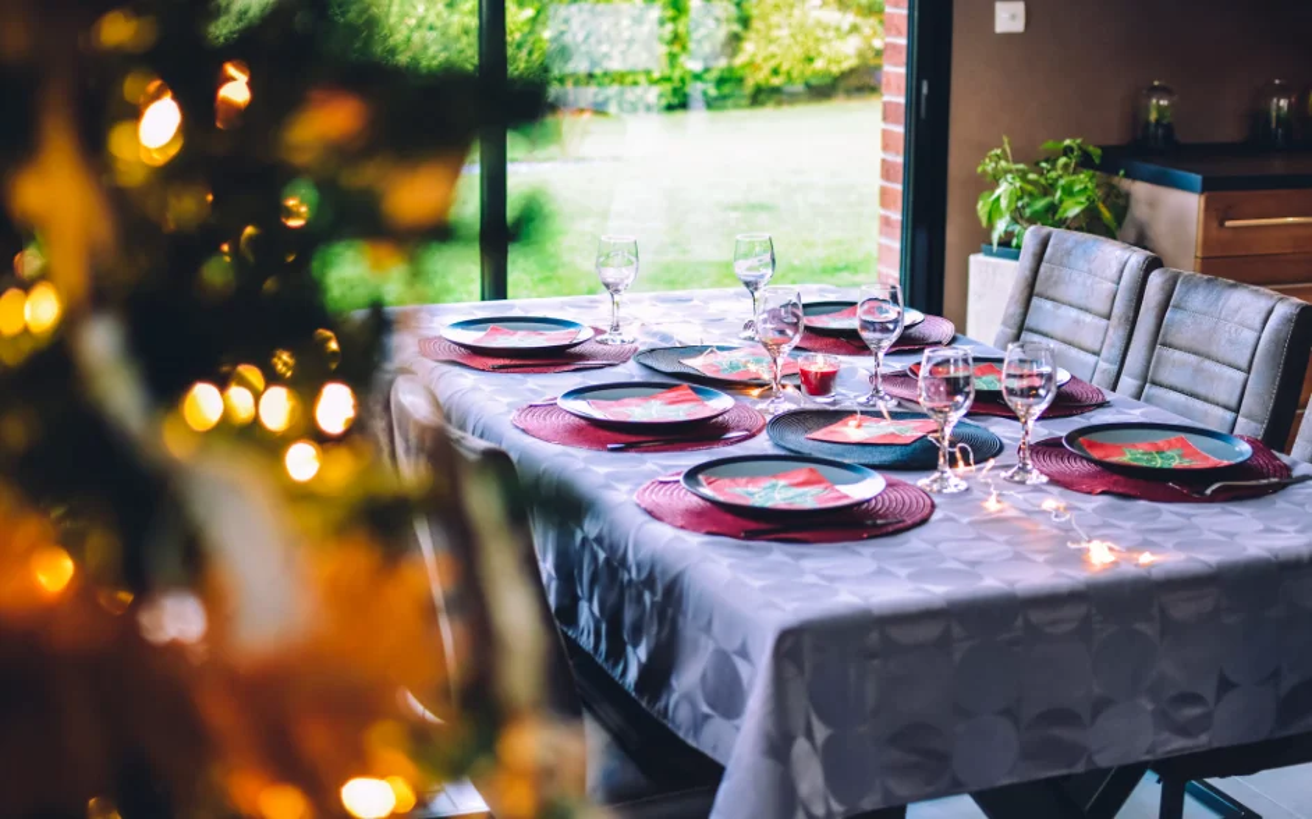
### What's the camera depth reading for the folded napkin at 779,490, in feet? No need to be exact. Just the number.
10

### Compute the real length of the black plate at 875,454. [feet] No need to be exact. Just the number.
1

### Compute the depth of the black plate at 875,454 in camera coordinates. [feet] No need to be exact. Just the number.
11

### Would a 0.4 feet slot accommodate the wine glass at 946,406 widthwise? Return a boolean.
true

